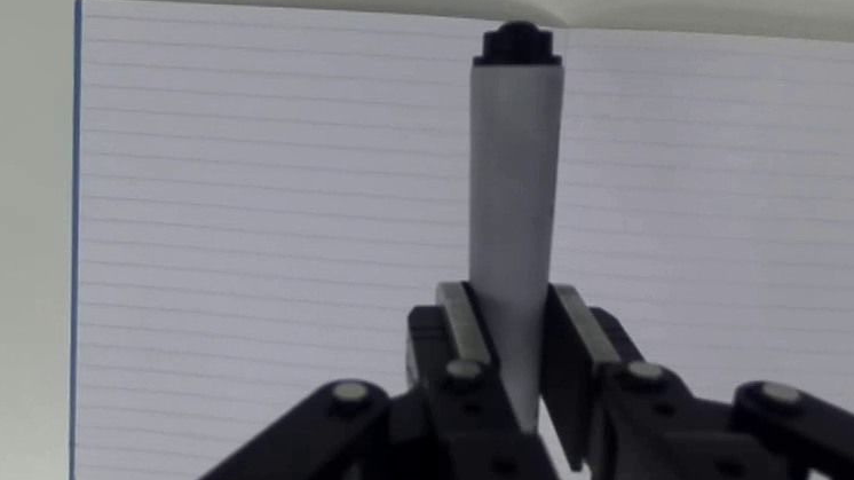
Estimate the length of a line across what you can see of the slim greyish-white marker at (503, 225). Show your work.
Physical size ≈ 1.6 cm
Edges: (469, 224), (552, 228)
Size in the image = sqrt((552 - 469)^2 + (228 - 224)^2) = 83 px
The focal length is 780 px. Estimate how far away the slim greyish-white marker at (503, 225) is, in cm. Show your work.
Distance = focal length * physical size / size in the image = 780 * 1.6 / 83 = 15.0 cm
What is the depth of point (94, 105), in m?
0.283
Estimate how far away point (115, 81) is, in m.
0.281
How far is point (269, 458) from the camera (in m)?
0.107
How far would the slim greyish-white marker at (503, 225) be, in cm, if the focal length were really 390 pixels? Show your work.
Distance = focal length * physical size / size in the image = 390 * 1.6 / 83 = 7.5 cm
